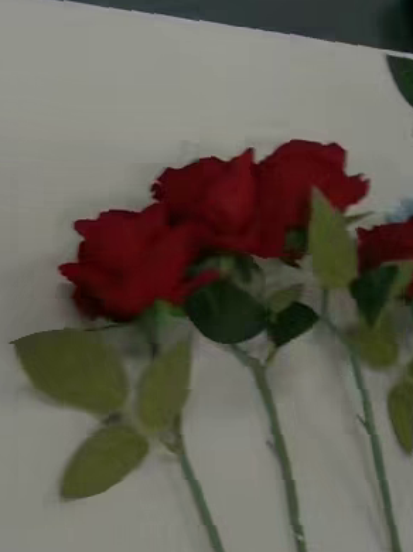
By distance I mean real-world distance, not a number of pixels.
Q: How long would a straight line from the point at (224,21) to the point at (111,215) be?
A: ~1.615 metres
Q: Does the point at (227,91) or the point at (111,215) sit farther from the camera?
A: the point at (227,91)
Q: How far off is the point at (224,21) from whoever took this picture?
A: ~1.753 metres
